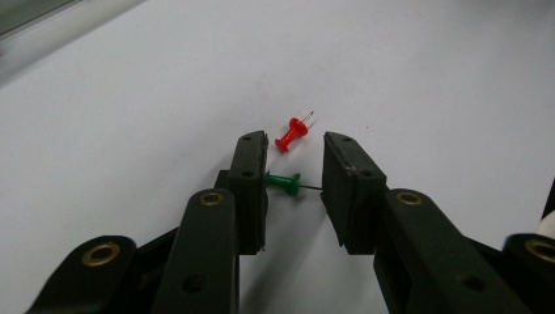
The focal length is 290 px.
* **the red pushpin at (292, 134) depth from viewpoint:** 11.7 cm.
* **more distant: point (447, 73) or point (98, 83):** Point (447, 73).
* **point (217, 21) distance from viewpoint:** 14.8 cm.
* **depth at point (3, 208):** 9.8 cm.
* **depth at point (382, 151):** 12.6 cm.
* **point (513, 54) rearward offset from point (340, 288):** 6.5 cm.
